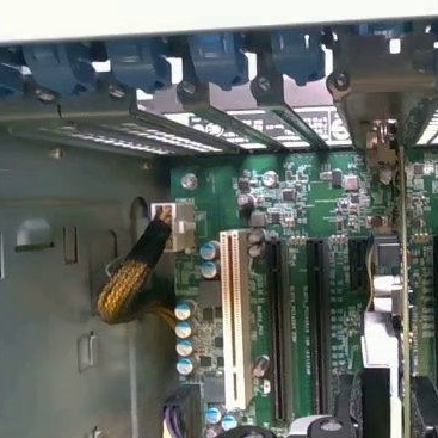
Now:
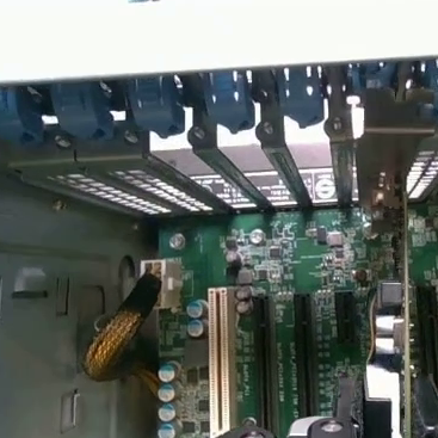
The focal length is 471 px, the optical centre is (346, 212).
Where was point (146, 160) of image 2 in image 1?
[135, 115]
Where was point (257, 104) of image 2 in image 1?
[251, 55]
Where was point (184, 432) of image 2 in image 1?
[201, 365]
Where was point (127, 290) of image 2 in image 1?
[139, 232]
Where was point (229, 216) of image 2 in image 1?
[242, 156]
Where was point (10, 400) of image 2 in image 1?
[23, 349]
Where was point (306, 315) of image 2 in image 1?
[318, 261]
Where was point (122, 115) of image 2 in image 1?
[105, 65]
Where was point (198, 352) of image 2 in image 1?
[213, 292]
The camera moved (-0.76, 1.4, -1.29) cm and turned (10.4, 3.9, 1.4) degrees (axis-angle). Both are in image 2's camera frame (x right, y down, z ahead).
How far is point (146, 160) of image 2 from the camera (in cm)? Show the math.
Match in image 1: (135, 115)
Lens distortion: small
With the camera's turn undone = (135, 115) rotated by (-10.4, -3.9, -1.4) degrees = (99, 206)
Shift in x = 99 - 146 = -47 px
Pixels from centre = 99 - 346 = -247 px
Depth = (focal length × move right - pixels from centre × move ahead) / shift = (471 × (-0.76) - (-247) × (-1.29)) / (-47) = (-357.96 - 318.63) / (-47) = -676.59 / (-47) = 14.4 cm
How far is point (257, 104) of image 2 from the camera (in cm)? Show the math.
Match in image 1: (251, 55)
Lens distortion: small
With the camera's turn undone = (251, 55) rotated by (-10.4, -3.9, -1.4) degrees = (219, 146)
Shift in y = 146 - 104 = 42 px
Pixels from centre = 146 - 212 = -66 px
Depth = (focal length × move down - pixels from centre × move ahead) / shift = (471 × 1.4 - (-66) × (-1.29)) / 42 = (659.4 - 85.14) / 42 = 574.26 / 42 = 13.7 cm
